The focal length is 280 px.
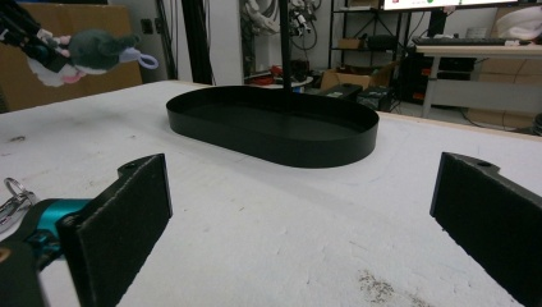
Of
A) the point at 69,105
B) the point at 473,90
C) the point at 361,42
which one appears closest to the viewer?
the point at 69,105

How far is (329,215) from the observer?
0.205 m

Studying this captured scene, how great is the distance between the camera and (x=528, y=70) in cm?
172.3

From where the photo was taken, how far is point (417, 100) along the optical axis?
2592 millimetres

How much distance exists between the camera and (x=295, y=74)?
3.290 m

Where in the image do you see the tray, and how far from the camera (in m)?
[275, 125], 0.376 m

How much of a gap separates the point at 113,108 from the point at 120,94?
0.363 feet

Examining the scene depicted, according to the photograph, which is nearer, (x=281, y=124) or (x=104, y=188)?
(x=104, y=188)

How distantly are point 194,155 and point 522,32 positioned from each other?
1.632m

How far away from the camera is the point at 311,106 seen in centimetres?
40.5

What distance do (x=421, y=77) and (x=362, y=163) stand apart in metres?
2.642

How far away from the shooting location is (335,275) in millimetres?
157

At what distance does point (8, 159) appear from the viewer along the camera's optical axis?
1.026 feet

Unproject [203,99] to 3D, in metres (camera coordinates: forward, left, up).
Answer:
(0.460, 0.111, 0.089)

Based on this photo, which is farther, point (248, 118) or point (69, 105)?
point (69, 105)

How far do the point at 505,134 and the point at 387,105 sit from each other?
5.317 ft

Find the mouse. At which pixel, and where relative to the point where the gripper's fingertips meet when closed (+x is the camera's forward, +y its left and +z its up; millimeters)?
(96, 51), offset (231, 226, 132)

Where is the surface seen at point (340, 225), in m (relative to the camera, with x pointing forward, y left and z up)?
(0.195, -0.049, -0.051)

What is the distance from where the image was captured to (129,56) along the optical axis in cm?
35.9
